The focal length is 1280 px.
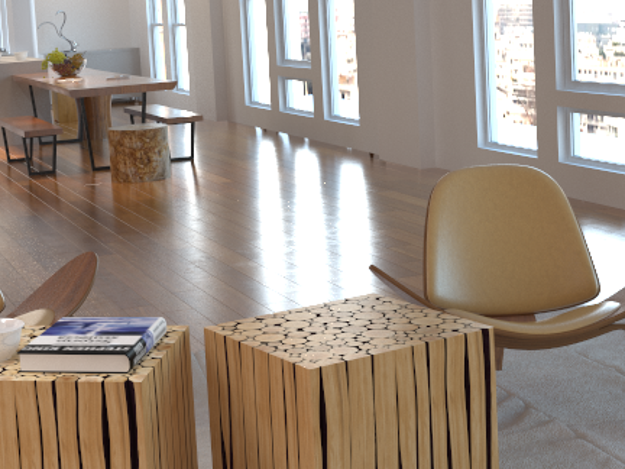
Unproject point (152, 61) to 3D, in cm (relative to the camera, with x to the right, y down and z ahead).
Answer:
(-208, -226, 1658)

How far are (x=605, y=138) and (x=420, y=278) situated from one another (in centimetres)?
224

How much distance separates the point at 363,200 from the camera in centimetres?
834

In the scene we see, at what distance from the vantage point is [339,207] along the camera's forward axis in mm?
8114

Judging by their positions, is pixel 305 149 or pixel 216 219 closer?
pixel 216 219

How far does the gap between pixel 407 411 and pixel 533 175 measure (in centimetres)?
152

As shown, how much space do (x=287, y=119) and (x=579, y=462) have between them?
28.7ft

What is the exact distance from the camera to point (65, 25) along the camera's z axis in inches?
667

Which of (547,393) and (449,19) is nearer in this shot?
(547,393)

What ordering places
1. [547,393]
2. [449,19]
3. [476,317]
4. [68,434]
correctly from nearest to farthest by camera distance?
[68,434] → [476,317] → [547,393] → [449,19]

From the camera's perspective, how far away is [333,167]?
9923 mm

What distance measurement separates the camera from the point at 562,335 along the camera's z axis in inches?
149

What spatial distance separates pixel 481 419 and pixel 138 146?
6.62 metres

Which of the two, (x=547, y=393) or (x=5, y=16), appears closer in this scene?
(x=547, y=393)

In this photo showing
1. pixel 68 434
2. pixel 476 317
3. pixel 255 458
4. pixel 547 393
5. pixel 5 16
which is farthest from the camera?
pixel 5 16

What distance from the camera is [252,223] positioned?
770 cm

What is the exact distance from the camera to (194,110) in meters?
15.0

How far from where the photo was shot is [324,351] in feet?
10.2

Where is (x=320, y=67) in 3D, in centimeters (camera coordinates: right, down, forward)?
(7, -148, 1140)

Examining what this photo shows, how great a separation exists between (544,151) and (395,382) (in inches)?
213

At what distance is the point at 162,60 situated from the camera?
53.4 feet

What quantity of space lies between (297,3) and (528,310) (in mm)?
8032

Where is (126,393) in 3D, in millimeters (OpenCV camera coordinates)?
(-423, 360, 2923)
